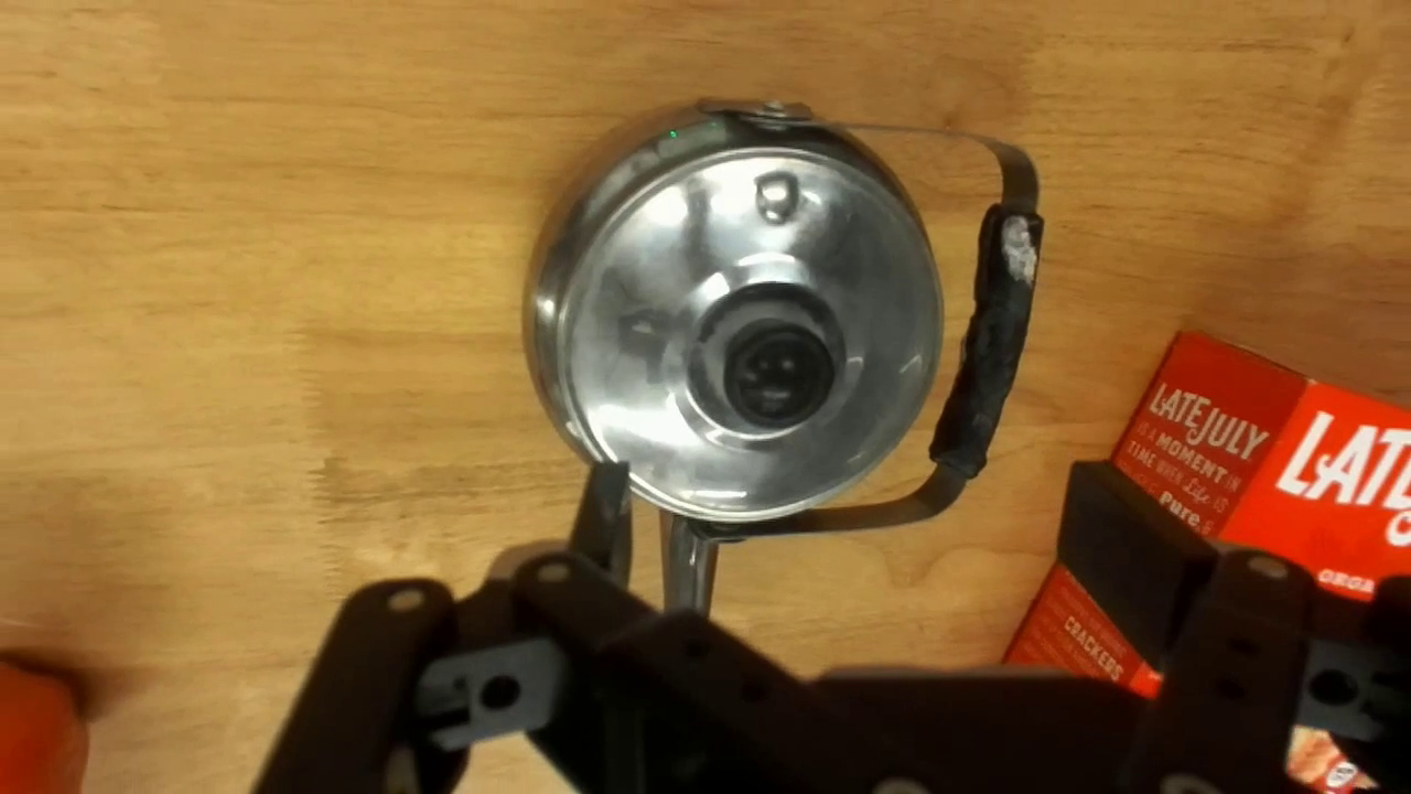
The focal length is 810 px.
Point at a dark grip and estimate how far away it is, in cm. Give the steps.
Pixel: (1011, 229)
Edges: (958, 475), (1020, 210)
Size in the image = √((1020 - 958)² + (475 - 210)²) = 272 px
True size ≈ 7.5 cm
Distance from the camera = focal length × true size / size in the image = 810 × 7.5 / 272 = 22.3 cm
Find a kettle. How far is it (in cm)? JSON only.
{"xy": [732, 301], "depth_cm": 19.0}
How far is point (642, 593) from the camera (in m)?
0.308
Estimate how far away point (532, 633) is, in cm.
10.8
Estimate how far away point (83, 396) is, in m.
0.249
